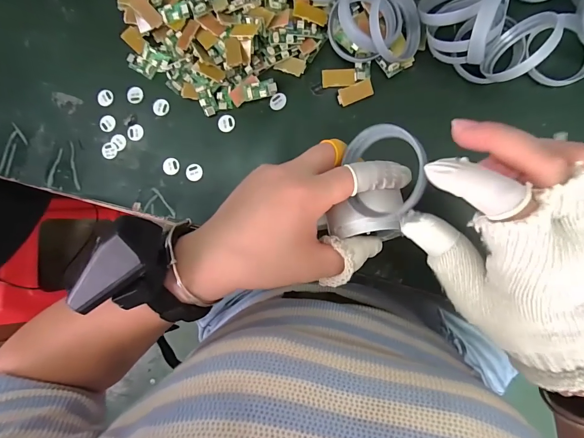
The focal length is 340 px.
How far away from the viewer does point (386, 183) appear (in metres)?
0.229

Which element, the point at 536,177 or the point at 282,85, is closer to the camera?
the point at 536,177

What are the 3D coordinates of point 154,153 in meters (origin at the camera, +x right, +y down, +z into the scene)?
(-0.139, -0.067, 0.347)

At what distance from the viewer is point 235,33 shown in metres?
0.331

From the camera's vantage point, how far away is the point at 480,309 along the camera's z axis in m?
0.194

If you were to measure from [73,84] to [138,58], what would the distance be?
0.269 feet

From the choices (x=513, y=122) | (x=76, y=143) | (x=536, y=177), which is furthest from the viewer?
(x=76, y=143)

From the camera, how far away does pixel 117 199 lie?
0.355m

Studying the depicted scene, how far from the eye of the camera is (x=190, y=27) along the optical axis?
33.9 centimetres

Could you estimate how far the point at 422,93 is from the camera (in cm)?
31.8

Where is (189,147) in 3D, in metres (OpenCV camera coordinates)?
(-0.104, -0.072, 0.346)

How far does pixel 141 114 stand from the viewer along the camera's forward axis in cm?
35.6

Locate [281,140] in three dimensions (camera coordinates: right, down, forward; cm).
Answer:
(-1.0, -7.6, 33.4)

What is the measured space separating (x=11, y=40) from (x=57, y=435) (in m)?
0.428

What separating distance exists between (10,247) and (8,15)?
1.768 ft

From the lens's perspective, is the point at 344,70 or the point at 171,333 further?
the point at 171,333

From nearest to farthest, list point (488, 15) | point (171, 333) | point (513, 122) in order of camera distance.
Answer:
point (488, 15) < point (513, 122) < point (171, 333)

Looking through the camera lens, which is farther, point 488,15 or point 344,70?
point 344,70

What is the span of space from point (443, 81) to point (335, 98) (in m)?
0.100

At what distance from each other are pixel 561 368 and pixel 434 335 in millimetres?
127

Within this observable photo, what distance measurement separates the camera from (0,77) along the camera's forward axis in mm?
389

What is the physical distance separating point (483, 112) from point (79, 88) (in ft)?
1.359

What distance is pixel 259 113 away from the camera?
1.098 feet
